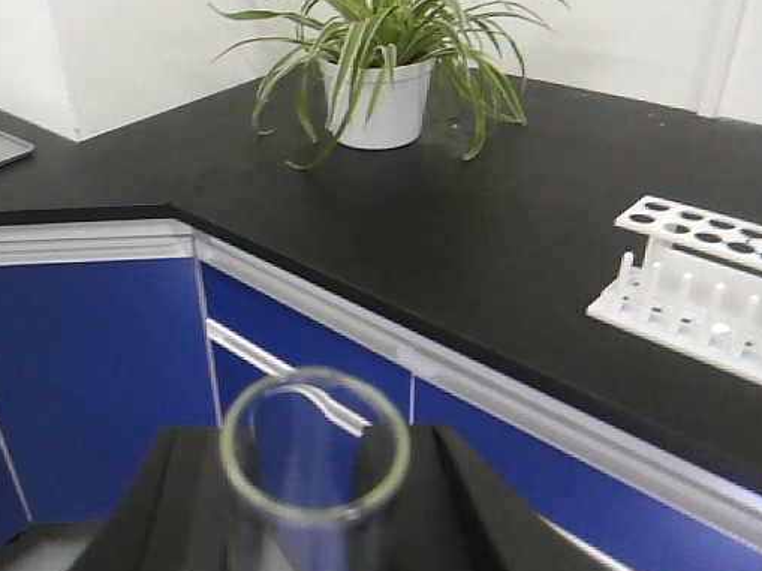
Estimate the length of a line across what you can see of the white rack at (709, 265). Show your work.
Actual size ≈ 13.5 cm
Opposite edges: (682, 352), (725, 216)
Size in the image = √((725 − 682)² + (352 − 216)²) = 143 px
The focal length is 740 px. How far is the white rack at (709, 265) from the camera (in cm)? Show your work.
Distance from the camera = focal length × actual size / size in the image = 740 × 13.5 / 143 = 69.9 cm
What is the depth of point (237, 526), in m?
0.090
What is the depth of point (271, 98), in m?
1.333
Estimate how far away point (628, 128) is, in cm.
113.8
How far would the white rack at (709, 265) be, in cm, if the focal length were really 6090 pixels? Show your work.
Distance from the camera = focal length × actual size / size in the image = 6090 × 13.5 / 143 = 574.9 cm
